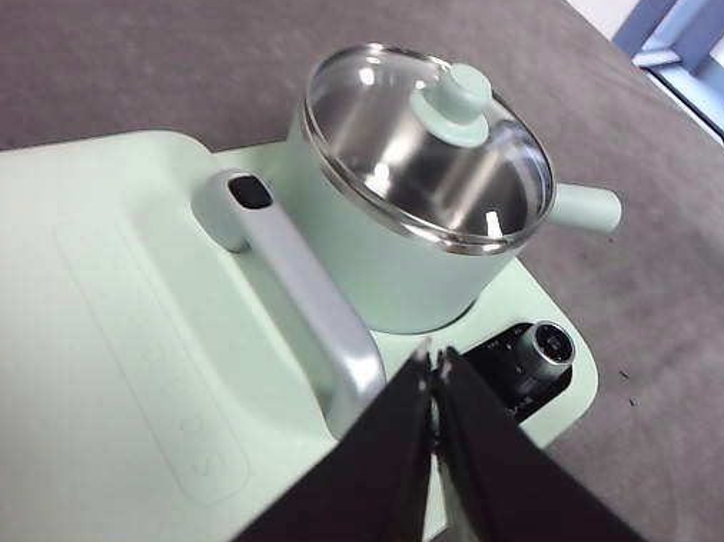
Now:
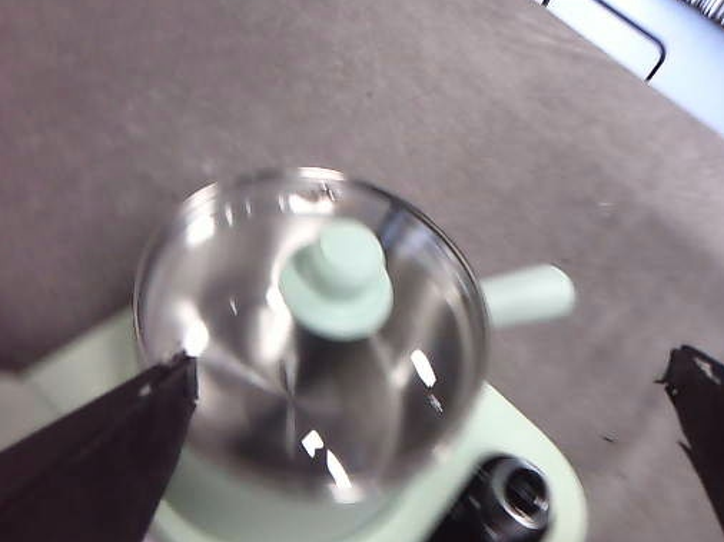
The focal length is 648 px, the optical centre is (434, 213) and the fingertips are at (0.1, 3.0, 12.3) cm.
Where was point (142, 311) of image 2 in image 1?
[313, 97]
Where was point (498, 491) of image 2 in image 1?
[531, 336]
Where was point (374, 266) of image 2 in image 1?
[484, 98]
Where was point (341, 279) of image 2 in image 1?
[460, 97]
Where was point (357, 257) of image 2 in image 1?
[474, 88]
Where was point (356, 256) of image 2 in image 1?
[474, 87]
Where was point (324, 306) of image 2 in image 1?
[441, 118]
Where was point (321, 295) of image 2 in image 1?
[440, 112]
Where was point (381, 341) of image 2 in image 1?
[469, 176]
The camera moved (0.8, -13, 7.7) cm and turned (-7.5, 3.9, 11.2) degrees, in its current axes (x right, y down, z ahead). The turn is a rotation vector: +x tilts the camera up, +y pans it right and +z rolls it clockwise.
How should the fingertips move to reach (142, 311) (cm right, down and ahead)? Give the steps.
Same point in image 1: (313, 97)
Lens distortion: small
Corrected for the turn = (313, 97) rotated by (7.5, -3.9, -11.2) degrees = (233, 36)
Disparity in y = 36 - 311 = -275 px
Pixels from centre = 36 - 213 = -177 px
Depth = (focal length * move down - pixels from centre * move ahead) / disparity = (648 * (-13) - (-177) * 7.7) / (-275) = (-8424 - (-1362.9)) / (-275) = -7061.1 / (-275) = 25.7 cm
Right of the camera = (x - centre x) * depth / focal length = (142 - 434) * 25.7 / 648 = -11.6 cm
Down from the camera = (y - centre y) * depth / focal length = (311 - 213) * 25.7 / 648 = 3.9 cm
From the fingertips = (right, down, depth) - fingertips = (-11.6, 3.9, 25.7) - (0.1, 3.0, 12.3) = (-11.7, 0.9, 13.4) cm
Between the fingers? no
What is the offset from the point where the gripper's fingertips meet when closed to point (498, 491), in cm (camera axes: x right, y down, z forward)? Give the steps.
Same point in image 1: (531, 336)
Lens distortion: small
Corrected for the turn = (531, 336) rotated by (7.5, -3.9, -11.2) degrees = (499, 233)
Disparity in y = 233 - 491 = -258 px
Pixels from centre = 233 - 213 = 20 px
Depth = (focal length * move down - pixels from centre * move ahead) / disparity = (648 * (-13) - 20 * 7.7) / (-258) = (-8424 - 154) / (-258) = -8578 / (-258) = 33.2 cm
Right of the camera = (x - centre x) * depth / focal length = (498 - 434) * 33.2 / 648 = 3.3 cm
Down from the camera = (y - centre y) * depth / focal length = (491 - 213) * 33.2 / 648 = 14.2 cm
From the fingertips = (right, down, depth) - fingertips = (3.3, 14.2, 33.2) - (0.1, 3.0, 12.3) = (3.2, 11.2, 20.9) cm
Between the fingers? no
